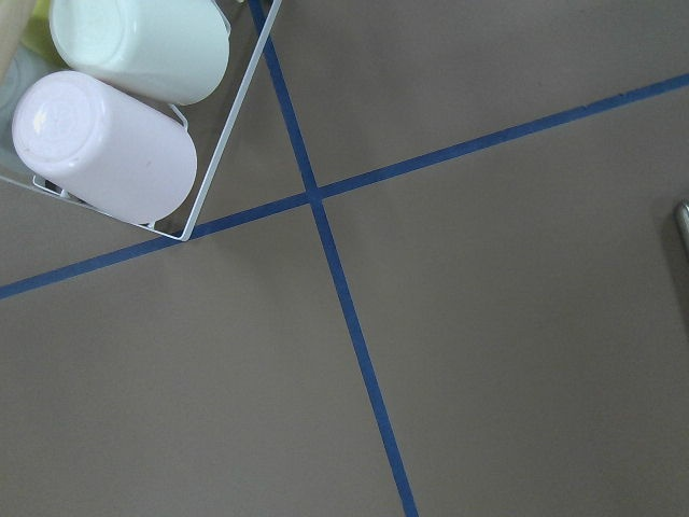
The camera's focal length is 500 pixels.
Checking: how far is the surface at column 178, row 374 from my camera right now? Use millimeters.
Looks like 409 mm.
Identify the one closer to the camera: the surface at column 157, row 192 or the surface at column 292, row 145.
The surface at column 157, row 192.
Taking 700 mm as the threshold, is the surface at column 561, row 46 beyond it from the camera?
No.
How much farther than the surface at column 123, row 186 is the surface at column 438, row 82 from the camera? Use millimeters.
The surface at column 438, row 82 sits 132 mm further back.
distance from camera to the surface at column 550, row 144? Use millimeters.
Depth: 410 mm.
